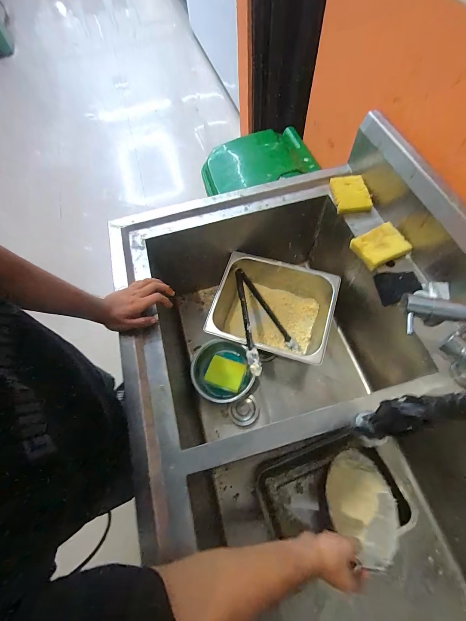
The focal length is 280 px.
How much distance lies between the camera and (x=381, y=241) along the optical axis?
649 mm

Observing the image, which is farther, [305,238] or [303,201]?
[305,238]

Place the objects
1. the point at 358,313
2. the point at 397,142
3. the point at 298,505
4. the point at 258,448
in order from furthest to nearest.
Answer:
the point at 358,313, the point at 298,505, the point at 397,142, the point at 258,448

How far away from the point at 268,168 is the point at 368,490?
0.991 metres

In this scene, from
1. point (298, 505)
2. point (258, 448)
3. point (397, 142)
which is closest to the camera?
point (258, 448)

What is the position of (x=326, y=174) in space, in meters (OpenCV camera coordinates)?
(0.261, -0.382, 0.785)

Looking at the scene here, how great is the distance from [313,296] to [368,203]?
1.008 feet

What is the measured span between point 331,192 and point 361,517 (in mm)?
781

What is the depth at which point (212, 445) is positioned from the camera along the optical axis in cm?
49.6

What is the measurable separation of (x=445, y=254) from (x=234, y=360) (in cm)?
58.1

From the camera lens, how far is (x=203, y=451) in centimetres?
49.0

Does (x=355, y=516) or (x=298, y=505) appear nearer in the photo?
(x=355, y=516)

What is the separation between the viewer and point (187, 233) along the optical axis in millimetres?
746

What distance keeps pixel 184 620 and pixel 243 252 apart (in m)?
0.773

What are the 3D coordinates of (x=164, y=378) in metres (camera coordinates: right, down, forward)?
(-0.133, 0.133, 0.544)

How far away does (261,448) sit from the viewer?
1.592 ft

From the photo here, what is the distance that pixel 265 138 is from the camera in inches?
39.19

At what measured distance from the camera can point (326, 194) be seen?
748 mm

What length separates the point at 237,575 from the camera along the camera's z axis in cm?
36.3

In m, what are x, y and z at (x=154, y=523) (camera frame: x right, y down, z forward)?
(-0.118, 0.321, 0.422)

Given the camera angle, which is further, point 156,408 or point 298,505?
point 298,505

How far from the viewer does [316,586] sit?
25.78 inches

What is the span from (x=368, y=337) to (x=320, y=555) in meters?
0.581
